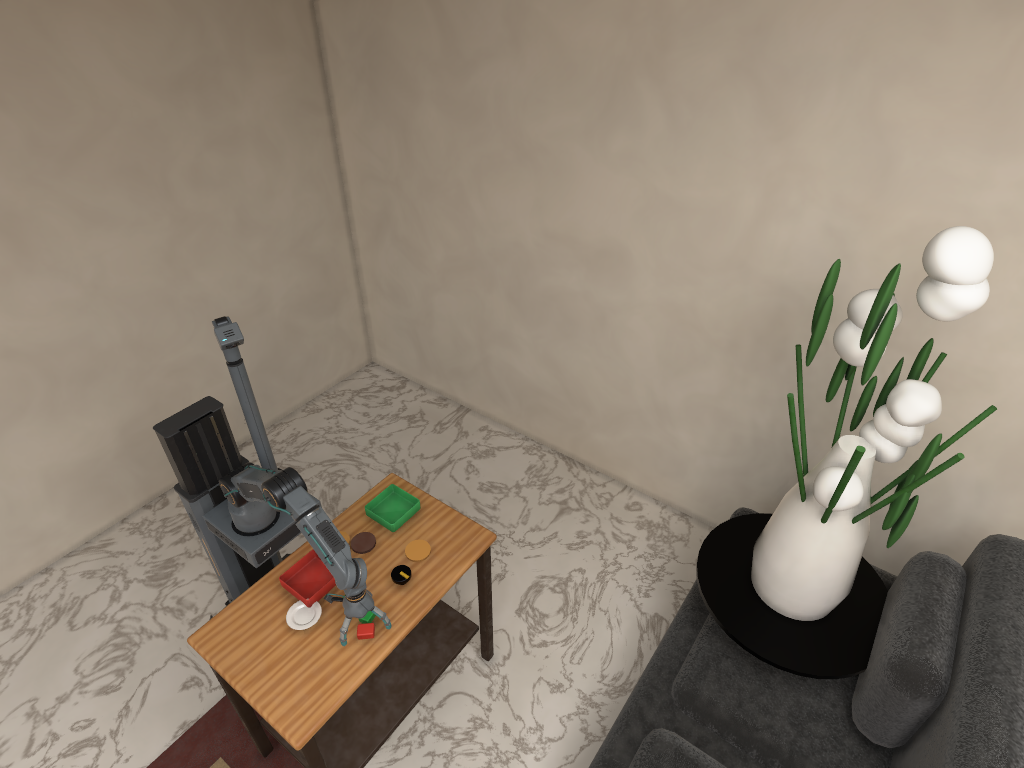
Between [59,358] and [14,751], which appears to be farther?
[59,358]

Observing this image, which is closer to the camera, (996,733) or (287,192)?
(996,733)

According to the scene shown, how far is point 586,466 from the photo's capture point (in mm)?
3674

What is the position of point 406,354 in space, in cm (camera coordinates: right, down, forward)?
(-72.6, -20.3, 422.8)

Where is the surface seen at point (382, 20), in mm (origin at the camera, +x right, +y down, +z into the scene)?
(-624, -1751, 2961)

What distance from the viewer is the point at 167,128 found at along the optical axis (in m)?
2.815

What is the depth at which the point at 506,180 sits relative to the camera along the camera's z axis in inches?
117.77

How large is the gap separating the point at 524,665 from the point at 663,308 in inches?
67.34

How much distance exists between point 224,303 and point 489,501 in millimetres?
1824

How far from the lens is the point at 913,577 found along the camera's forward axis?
1.969 m

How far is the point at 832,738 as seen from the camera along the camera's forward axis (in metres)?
1.954

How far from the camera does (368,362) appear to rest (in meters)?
4.503

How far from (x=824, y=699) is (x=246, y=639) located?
1.890 metres

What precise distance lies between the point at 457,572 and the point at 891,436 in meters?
1.397

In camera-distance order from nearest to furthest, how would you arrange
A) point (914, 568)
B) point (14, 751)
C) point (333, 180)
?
point (914, 568) < point (14, 751) < point (333, 180)

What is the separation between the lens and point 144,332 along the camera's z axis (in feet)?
10.073

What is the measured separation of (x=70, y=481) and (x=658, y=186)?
10.221 ft

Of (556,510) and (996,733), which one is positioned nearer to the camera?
(996,733)

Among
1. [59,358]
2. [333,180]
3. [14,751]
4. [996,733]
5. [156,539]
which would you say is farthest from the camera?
[333,180]

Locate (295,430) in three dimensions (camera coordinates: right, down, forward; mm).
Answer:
(-1382, 297, 3923)

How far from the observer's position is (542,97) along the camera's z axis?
265.8 centimetres

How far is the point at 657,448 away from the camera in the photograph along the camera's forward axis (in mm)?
3270

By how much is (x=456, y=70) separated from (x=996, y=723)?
9.905 feet
